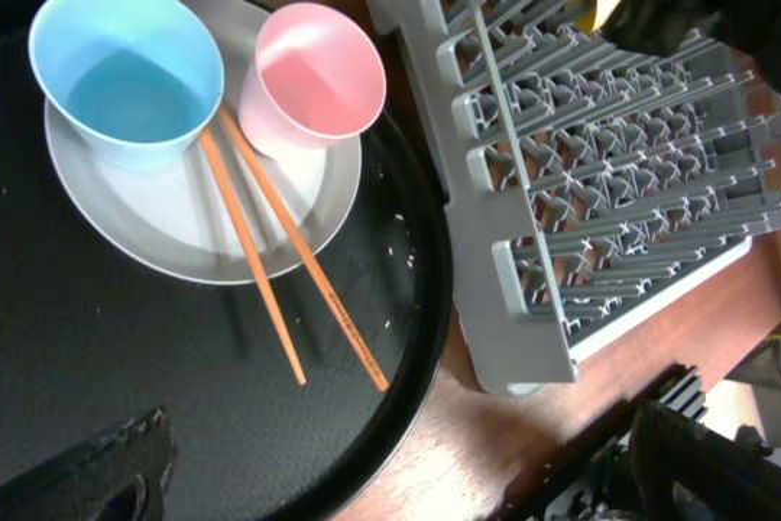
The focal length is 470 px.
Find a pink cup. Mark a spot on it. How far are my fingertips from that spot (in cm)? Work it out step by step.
Where the fingertips would meet: pixel (400, 428), depth ≈ 9.5 cm
Pink cup: pixel (313, 93), depth ≈ 31.8 cm
Ahead = object depth - fingertip depth = 31.8 - 9.5 = 22.3 cm
Right of the fingertips ≈ -6.2 cm
Down from the fingertips ≈ -14.8 cm
Straight-line distance = √(ahead² + right² + down²) = √(22.3² + (-6.2)² + (-14.8)²) = 27.5 cm
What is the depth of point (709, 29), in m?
0.177
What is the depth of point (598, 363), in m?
0.494
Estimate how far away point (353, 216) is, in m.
0.358
